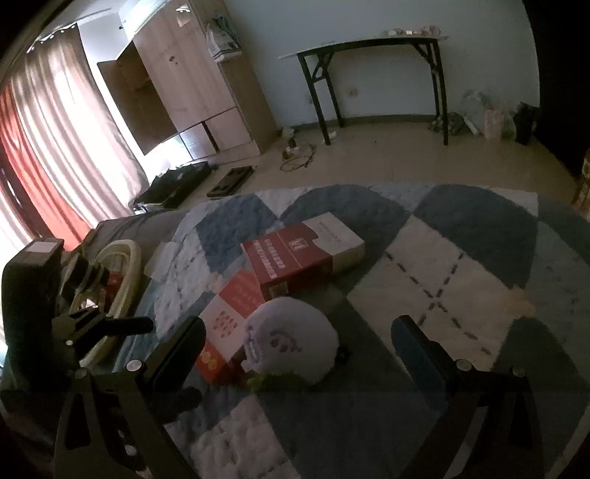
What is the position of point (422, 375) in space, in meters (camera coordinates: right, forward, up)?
(0.050, 0.071, -0.050)

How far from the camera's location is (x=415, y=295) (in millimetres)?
179

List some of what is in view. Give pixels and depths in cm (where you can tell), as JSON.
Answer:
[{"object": "flat red-and-white box", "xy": [229, 321]}, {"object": "pale round plush toy", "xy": [291, 339]}, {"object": "dark red box", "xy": [302, 254], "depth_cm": 20.5}, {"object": "basin", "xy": [128, 272], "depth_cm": 31.2}]

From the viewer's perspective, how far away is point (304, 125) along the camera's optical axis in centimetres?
187.2

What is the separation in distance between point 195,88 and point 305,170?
121.2cm

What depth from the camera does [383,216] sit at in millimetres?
247

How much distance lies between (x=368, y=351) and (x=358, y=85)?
1.97 m

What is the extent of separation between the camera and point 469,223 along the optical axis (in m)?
0.20

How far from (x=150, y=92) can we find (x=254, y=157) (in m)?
1.40

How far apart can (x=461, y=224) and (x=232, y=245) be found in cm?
29.1

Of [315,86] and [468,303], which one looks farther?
[315,86]

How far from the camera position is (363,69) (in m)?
1.31

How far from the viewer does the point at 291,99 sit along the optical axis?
5.615ft

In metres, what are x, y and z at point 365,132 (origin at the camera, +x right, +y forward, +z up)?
(0.524, 1.533, 0.920)

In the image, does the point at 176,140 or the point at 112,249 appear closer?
the point at 112,249

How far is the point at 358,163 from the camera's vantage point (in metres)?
1.26

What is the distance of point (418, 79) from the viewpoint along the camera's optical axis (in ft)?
3.91

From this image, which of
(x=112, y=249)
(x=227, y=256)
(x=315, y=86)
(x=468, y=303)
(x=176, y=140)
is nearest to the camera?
(x=468, y=303)
